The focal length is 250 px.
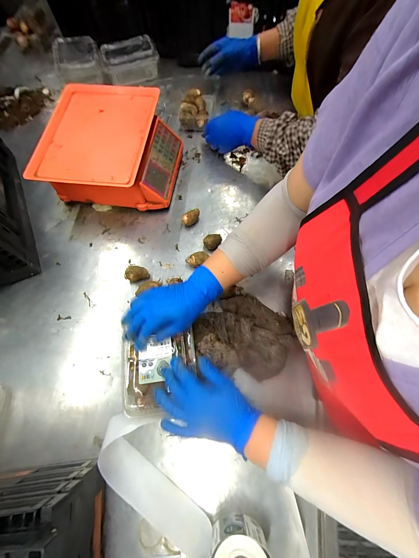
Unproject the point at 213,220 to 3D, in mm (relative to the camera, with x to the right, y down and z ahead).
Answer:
(9, -145, 609)

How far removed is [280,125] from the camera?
50.3cm

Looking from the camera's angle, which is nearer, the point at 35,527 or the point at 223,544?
the point at 35,527

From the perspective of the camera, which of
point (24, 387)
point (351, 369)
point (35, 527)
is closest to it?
point (351, 369)

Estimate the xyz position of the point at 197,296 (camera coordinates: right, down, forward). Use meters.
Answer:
(-0.019, 0.028, 0.398)

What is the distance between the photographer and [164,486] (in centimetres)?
42.4

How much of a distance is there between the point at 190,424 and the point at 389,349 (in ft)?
0.94

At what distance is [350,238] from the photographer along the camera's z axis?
8.66 inches

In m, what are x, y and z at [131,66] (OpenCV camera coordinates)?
(-0.253, -0.692, 0.800)

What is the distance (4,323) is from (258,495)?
1.966 ft

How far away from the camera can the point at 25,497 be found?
12.59 inches

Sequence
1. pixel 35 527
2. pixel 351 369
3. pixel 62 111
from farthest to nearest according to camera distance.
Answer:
pixel 62 111, pixel 35 527, pixel 351 369

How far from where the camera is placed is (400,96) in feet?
0.59

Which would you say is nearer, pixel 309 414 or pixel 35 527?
pixel 35 527

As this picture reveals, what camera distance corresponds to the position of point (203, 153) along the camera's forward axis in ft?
2.25

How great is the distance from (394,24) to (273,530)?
0.63 m

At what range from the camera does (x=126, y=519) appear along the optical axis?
40.5 cm

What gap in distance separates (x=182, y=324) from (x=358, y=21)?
1.730 ft

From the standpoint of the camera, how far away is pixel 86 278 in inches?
22.42

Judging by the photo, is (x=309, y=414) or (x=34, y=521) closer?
(x=34, y=521)

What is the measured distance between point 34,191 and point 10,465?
614 mm

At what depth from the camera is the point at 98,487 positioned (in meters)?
0.39

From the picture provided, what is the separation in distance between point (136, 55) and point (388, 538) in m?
1.15
